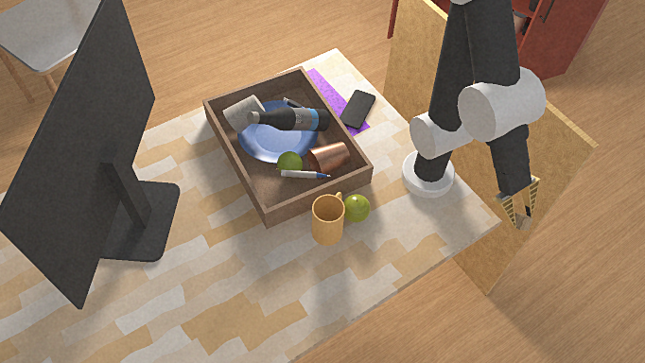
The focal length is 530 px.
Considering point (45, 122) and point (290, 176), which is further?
point (290, 176)

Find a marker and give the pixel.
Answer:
(302,174)

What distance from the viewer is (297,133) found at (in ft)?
4.83

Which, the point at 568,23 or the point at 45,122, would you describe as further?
the point at 568,23

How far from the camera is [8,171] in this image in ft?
7.81

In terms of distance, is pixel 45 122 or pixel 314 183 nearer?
pixel 45 122

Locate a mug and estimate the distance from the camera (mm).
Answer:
[327,213], 1303 mm

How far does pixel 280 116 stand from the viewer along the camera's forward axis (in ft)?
4.35

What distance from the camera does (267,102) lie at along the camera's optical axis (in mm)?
1509

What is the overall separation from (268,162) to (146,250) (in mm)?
370

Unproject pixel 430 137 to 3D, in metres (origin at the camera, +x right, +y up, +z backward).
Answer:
(0.245, 0.100, -1.194)

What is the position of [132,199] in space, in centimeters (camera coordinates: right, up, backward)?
(-42.1, -4.1, -119.3)

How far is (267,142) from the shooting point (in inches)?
57.17

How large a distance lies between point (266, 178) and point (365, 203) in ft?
0.91

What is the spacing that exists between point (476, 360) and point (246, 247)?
44.75 inches

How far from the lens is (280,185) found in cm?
137.9

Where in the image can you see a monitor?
(91, 165)

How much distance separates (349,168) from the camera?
141.5 centimetres

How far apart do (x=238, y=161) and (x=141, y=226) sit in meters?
0.28

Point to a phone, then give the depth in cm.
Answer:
[357, 109], 152.7 cm

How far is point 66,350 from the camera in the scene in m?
1.14
